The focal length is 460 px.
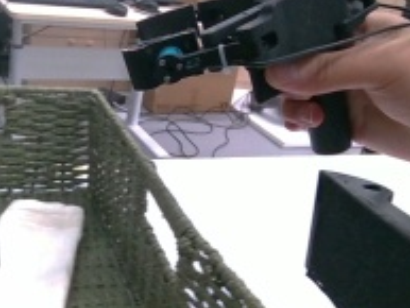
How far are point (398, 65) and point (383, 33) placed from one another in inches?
0.73

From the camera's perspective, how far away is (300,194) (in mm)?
621

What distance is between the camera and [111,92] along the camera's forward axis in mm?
2619

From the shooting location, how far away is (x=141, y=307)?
0.343m

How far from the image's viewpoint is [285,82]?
0.265 meters

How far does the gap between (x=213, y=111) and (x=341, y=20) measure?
104.51 inches

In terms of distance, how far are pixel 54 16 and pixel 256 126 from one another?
157.1 cm

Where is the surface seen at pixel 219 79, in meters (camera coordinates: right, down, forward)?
(0.072, -0.435, 2.808)

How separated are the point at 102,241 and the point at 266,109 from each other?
269.6 cm

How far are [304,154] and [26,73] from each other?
1.458 meters

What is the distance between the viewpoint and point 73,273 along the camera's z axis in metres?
0.366

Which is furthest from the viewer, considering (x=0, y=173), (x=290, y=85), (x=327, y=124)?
(x=0, y=173)

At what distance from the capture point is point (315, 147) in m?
0.315

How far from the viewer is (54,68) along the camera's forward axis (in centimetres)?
196.5

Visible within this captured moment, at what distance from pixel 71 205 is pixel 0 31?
2544 millimetres

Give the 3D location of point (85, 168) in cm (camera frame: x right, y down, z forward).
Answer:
(-12.5, 1.5, 47.2)

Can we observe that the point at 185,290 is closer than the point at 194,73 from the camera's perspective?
No

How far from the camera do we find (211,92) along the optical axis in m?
2.821

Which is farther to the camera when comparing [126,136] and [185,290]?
[126,136]

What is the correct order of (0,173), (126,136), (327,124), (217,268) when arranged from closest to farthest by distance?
(217,268) < (327,124) < (126,136) < (0,173)

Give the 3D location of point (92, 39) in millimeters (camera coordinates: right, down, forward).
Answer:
(-566, -578, 2281)

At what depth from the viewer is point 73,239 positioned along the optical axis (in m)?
0.378

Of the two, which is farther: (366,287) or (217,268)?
(217,268)
